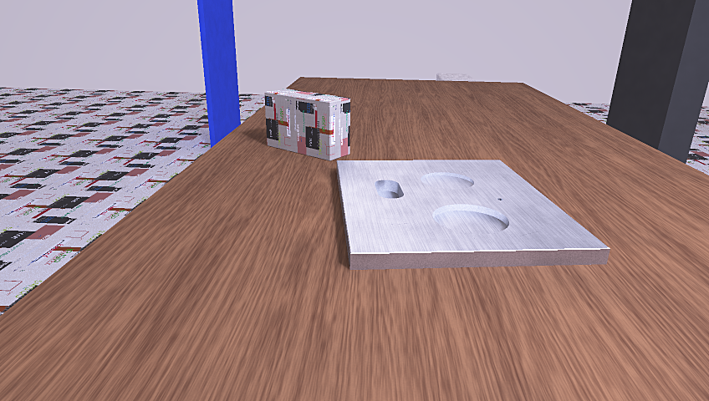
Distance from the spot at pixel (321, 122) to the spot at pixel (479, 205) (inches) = 7.8 inches
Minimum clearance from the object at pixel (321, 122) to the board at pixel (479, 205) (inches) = 1.3 inches
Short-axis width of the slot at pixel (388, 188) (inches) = 0.8 inches
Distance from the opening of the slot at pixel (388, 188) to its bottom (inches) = 0.4 inches
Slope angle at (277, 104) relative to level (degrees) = 90 deg
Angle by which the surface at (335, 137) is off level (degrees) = 90 deg
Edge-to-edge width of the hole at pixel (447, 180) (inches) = 1.8 inches
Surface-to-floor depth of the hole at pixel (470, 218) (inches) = 0.2 inches
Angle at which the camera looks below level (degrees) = 21 deg
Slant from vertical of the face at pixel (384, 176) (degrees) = 88 deg
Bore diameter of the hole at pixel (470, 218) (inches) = 2.1 inches
